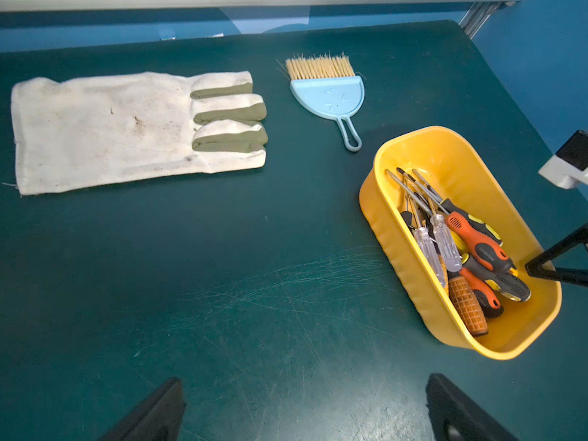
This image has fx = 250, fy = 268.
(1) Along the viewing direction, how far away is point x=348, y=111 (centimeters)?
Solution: Around 36 cm
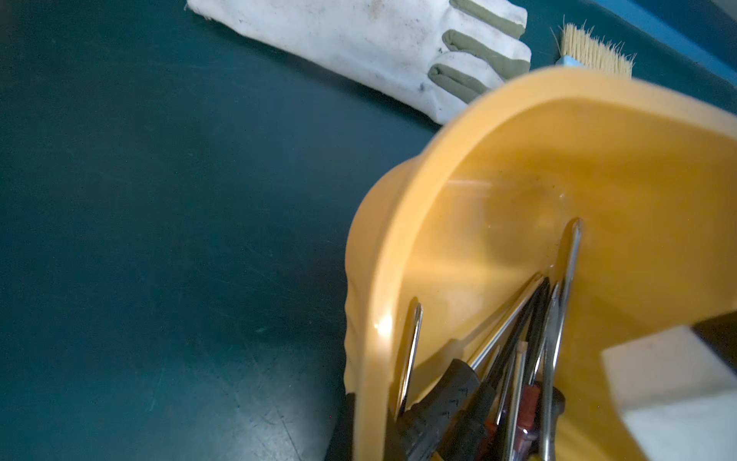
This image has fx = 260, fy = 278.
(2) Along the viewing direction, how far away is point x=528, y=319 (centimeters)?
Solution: Around 14 cm
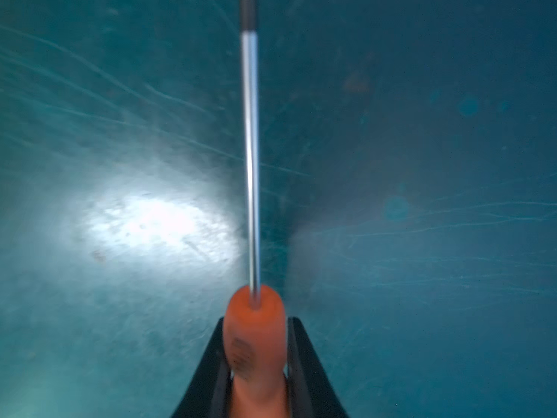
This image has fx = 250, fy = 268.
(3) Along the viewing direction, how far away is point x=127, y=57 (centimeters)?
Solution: Around 8 cm
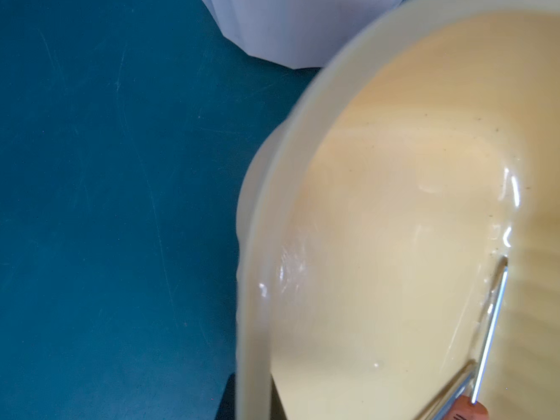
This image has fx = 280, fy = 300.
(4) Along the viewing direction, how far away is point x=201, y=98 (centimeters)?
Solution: Around 20 cm
